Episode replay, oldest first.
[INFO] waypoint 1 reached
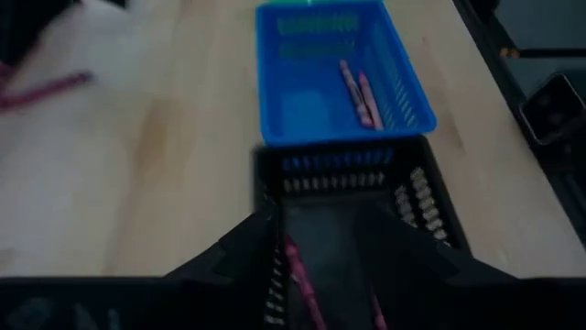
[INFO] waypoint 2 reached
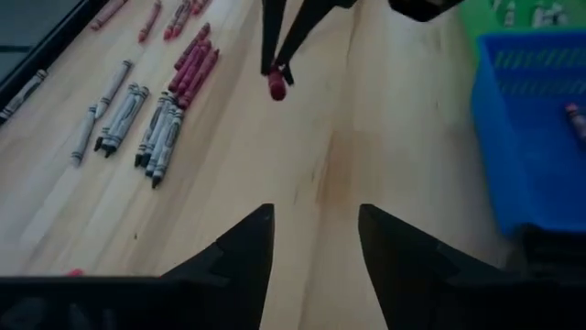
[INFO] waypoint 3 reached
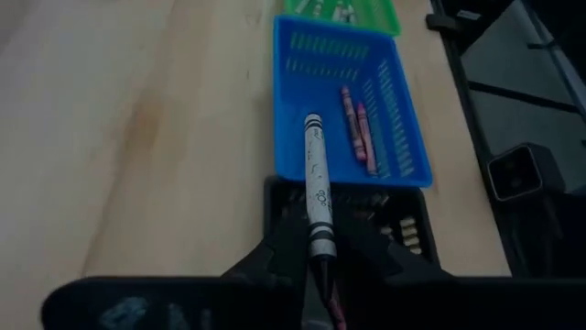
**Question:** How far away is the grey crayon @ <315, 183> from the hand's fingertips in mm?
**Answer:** 15mm

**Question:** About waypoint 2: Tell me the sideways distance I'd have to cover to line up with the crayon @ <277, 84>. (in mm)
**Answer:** 19mm left

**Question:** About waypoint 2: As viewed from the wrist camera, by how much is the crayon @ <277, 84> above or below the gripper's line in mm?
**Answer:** 43mm up

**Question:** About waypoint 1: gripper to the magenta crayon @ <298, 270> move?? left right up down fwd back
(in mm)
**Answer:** 8mm left / 72mm down / 61mm forward

